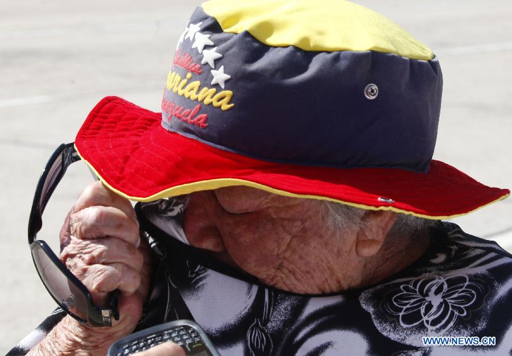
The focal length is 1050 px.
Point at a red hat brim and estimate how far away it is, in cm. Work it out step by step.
Position in the image: (205, 168)
Opposite edges: (75, 144), (505, 195)
Size in the image = √((505 − 75)² + (195 − 144)²) = 433 px
Physical size ≈ 31.2 cm
Depth = focal length × physical size / size in the image = 1050 × 31.2 / 433 = 75.7 cm
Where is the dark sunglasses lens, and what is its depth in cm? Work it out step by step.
Position in the image: (60, 284)
Opposite edges: (31, 246), (86, 321)
Size in the image = √((86 − 31)² + (321 − 246)²) = 93 px
Physical size ≈ 7.0 cm
Depth = focal length × physical size / size in the image = 1050 × 7.0 / 93 = 79.0 cm
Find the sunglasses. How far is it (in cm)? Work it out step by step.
Position in the image: (50, 262)
Opposite edges: (50, 156), (83, 323)
Size in the image = √((83 − 50)² + (323 − 156)²) = 170 px
Physical size ≈ 12.9 cm
Depth = focal length × physical size / size in the image = 1050 × 12.9 / 170 = 79.7 cm
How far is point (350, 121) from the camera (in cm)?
73.4
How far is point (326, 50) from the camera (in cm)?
73.4
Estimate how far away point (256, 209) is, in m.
0.789
